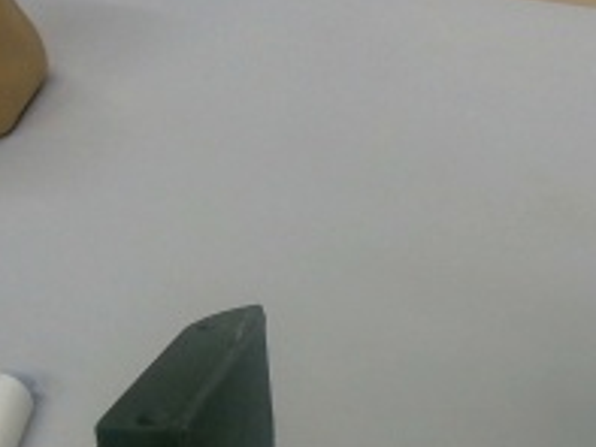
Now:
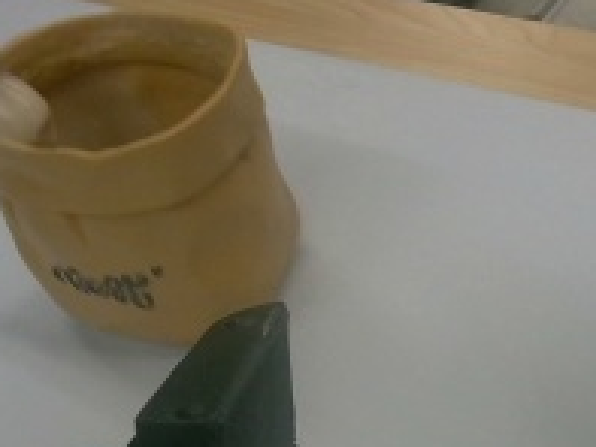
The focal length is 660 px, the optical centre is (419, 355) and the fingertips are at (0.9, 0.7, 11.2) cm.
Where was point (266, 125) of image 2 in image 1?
out of view
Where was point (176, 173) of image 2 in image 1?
out of view
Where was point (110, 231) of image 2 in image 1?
out of view
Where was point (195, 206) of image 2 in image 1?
out of view
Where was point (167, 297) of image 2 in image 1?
out of view
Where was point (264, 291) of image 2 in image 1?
[13, 97]
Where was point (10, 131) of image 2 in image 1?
out of view
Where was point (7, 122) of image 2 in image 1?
out of view
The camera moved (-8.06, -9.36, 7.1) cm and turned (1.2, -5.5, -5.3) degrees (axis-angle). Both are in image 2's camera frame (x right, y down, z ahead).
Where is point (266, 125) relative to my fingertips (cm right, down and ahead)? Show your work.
Same point in image 1: out of view, so can't triangulate
Depth by eye ≈ 19.1 cm
Right of the camera = (x − centre x) × depth / focal length = (266 − 419) × 19.1 / 660 = -4.4 cm
Down from the camera = (y − centre y) × depth / focal length = (125 − 355) × 19.1 / 660 = -6.7 cm
From the fingertips = (right, down, depth) − fingertips = (-4.4, -6.7, 19.1) − (0.9, 0.7, 11.2) = (-5.3, -7.4, 7.9) cm
Between the fingers? no
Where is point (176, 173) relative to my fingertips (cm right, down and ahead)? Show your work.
Same point in image 1: out of view, so can't triangulate
Depth by eye ≈ 16.4 cm
Right of the camera = (x − centre x) × depth / focal length = (176 − 419) × 16.4 / 660 = -6.0 cm
Down from the camera = (y − centre y) × depth / focal length = (173 − 355) × 16.4 / 660 = -4.5 cm
From the fingertips = (right, down, depth) − fingertips = (-6.0, -4.5, 16.4) − (0.9, 0.7, 11.2) = (-6.9, -5.2, 5.2) cm
Between the fingers? no
